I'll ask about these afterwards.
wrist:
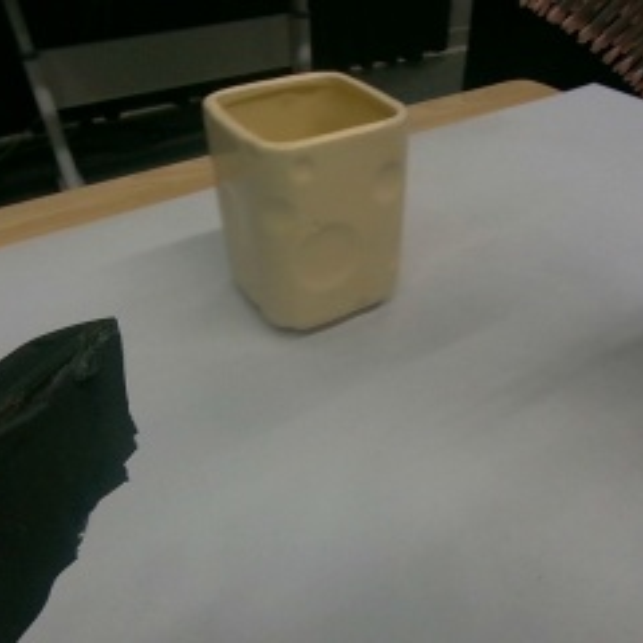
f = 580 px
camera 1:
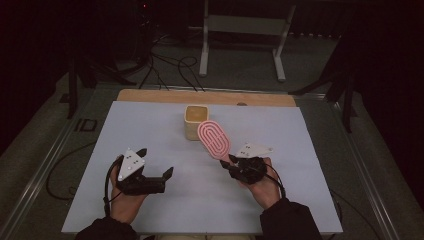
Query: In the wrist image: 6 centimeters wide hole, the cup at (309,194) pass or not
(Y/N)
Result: N
